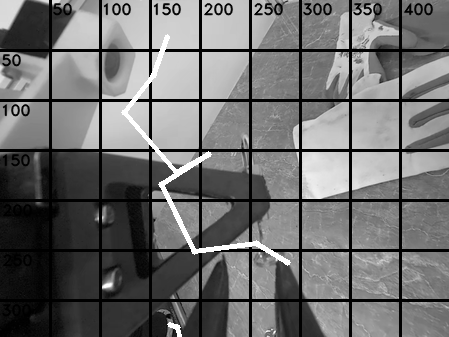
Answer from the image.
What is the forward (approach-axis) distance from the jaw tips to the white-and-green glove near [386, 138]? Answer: ~9.0 in.
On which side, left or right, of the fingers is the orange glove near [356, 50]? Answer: Right.
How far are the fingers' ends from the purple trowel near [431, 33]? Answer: ~16.6 in.
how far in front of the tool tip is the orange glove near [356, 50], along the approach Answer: ~14.7 in.
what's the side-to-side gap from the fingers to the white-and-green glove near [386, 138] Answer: Right by 7.4 in.
